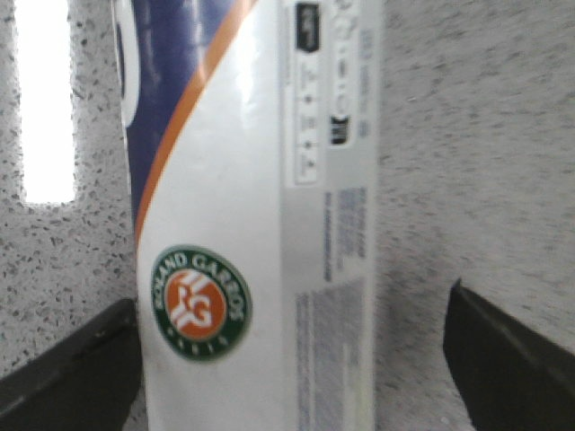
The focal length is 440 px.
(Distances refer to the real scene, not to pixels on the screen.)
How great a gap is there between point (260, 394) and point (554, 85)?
200mm

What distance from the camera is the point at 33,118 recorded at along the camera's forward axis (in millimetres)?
150

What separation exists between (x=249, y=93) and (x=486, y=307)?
0.071 meters

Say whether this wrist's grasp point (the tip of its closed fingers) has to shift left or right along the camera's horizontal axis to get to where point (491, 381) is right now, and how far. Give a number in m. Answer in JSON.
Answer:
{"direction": "right", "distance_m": 0.040}

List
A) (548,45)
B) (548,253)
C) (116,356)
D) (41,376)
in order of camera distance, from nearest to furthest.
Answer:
(41,376), (116,356), (548,45), (548,253)

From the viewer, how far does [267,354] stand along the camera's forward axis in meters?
0.088

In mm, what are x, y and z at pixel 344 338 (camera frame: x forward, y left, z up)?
(96, -13, -29)

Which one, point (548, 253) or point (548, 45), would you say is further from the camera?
point (548, 253)

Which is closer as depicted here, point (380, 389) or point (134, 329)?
point (134, 329)

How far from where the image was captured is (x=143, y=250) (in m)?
0.091

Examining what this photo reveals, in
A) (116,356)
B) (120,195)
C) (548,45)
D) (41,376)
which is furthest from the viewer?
(548,45)

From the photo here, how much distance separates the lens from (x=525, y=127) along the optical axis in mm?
207

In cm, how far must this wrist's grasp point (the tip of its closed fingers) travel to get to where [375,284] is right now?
8.9

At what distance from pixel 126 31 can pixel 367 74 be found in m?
0.047

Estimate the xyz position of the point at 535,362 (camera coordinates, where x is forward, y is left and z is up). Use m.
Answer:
(0.079, -0.044, -0.028)

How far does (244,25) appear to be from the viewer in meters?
0.074

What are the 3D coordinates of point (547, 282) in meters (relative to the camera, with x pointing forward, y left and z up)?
(0.226, -0.133, -0.039)

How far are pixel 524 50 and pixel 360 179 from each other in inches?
6.13

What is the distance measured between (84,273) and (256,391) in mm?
100

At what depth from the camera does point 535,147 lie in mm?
211

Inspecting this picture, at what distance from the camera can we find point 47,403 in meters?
0.073

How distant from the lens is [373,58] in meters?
0.086

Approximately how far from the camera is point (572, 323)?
0.774 ft

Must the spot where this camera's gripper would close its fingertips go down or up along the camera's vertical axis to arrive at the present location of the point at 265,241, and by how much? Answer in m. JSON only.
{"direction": "up", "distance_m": 0.025}

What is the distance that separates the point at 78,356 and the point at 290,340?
0.134 ft

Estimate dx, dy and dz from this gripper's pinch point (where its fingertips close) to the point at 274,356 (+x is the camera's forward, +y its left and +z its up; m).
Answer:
(-0.028, 0.005, 0.002)

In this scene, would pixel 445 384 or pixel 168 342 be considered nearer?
pixel 168 342
